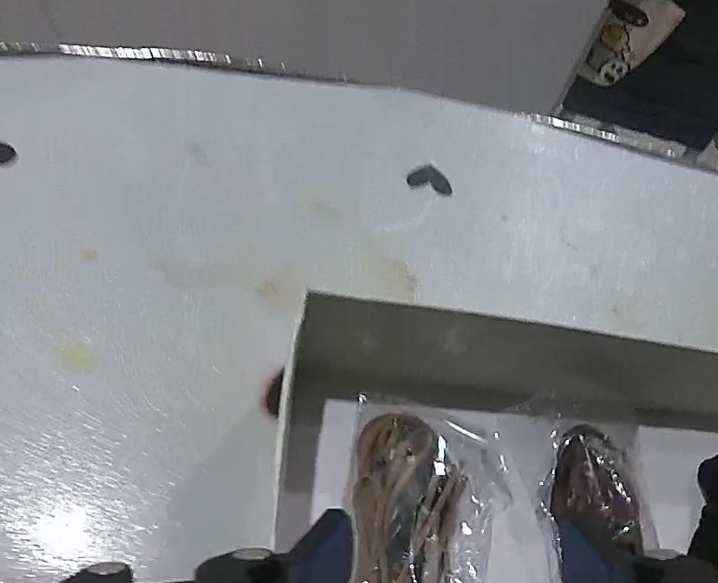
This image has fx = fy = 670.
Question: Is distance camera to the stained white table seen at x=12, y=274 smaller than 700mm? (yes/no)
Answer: Yes

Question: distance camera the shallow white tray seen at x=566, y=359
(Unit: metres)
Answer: 0.281m

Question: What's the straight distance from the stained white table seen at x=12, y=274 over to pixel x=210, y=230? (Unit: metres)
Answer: 0.102m

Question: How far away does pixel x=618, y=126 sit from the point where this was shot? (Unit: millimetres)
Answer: 1249mm

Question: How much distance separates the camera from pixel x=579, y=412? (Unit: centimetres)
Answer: 29.6cm

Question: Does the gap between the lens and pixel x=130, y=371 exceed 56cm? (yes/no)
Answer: No

